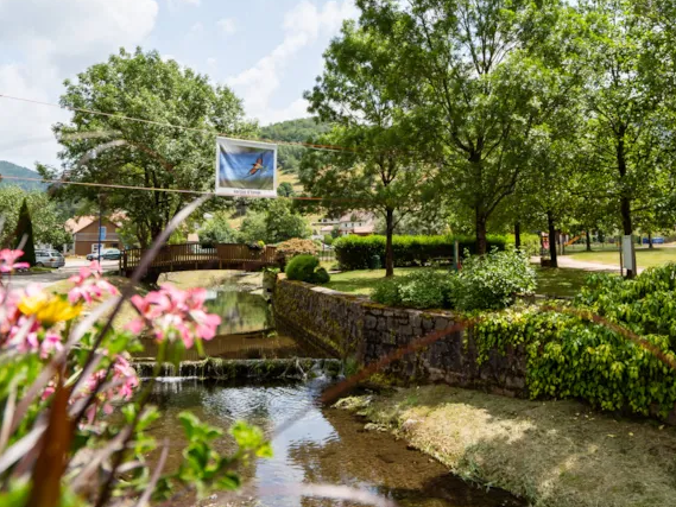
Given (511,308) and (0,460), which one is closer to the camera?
(0,460)

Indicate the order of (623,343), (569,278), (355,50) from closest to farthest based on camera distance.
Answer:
(623,343) → (355,50) → (569,278)

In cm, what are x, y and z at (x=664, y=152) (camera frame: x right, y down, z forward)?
(605, -186, 992)

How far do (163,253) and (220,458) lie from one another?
25898mm

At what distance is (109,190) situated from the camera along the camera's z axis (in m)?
21.4

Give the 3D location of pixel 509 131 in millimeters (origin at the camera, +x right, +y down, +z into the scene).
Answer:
(3480, -2484, 11092)

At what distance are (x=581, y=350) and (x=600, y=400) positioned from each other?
595 millimetres

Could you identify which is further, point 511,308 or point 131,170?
point 131,170

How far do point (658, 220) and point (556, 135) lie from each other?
2553 millimetres

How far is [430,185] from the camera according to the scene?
12.5m

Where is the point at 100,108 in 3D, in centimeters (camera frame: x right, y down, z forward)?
(-1059, -658, 2598)

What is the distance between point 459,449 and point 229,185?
979cm

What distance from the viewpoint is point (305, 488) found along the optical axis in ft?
3.56

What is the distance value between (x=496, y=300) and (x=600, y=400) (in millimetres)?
2367

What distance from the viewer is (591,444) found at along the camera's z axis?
6.02 metres

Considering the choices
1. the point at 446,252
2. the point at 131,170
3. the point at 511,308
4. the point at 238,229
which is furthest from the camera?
the point at 238,229

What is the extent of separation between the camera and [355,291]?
55.9 ft

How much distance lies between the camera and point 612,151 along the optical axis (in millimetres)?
14746

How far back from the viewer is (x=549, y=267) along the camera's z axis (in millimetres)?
20510

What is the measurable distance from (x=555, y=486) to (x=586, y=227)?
47.9 ft

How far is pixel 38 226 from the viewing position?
50.3 meters

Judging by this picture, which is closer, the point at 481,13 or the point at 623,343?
the point at 623,343

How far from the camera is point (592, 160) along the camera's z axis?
1397cm
